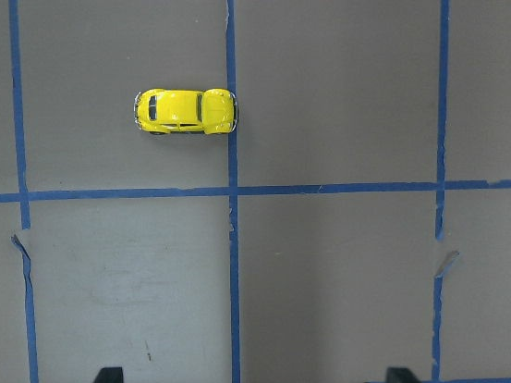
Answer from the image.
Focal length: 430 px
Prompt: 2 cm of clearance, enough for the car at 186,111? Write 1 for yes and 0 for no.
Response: 0

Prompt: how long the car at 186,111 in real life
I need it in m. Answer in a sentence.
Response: The longest measurement of the car at 186,111 is around 0.111 m.

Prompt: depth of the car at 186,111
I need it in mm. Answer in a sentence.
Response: The camera sees the car at 186,111 at a depth of 449 mm.

